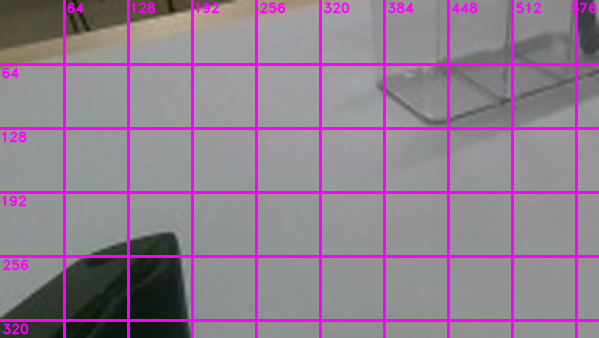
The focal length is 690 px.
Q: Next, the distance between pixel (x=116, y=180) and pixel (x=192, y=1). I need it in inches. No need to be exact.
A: 52
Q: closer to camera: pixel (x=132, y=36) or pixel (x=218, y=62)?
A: pixel (x=218, y=62)
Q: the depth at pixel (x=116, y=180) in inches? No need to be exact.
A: 12
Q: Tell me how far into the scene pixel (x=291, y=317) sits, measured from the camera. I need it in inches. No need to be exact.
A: 9
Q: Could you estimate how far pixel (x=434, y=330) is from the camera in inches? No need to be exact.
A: 9
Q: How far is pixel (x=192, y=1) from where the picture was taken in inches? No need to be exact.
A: 62
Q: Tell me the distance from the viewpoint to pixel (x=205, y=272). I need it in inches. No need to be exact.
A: 10
